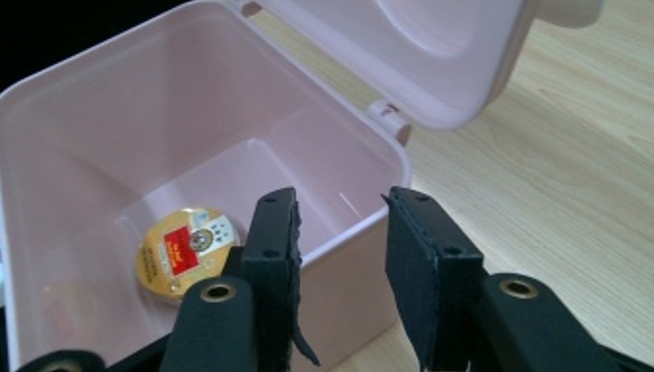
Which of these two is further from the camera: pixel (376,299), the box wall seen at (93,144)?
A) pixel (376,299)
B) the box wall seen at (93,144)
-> B) the box wall seen at (93,144)
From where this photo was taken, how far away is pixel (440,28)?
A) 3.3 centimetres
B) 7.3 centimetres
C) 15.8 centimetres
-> C) 15.8 centimetres
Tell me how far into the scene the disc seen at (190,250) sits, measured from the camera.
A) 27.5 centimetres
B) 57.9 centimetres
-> A) 27.5 centimetres
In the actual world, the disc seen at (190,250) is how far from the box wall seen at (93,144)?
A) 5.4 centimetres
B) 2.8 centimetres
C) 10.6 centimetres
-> C) 10.6 centimetres
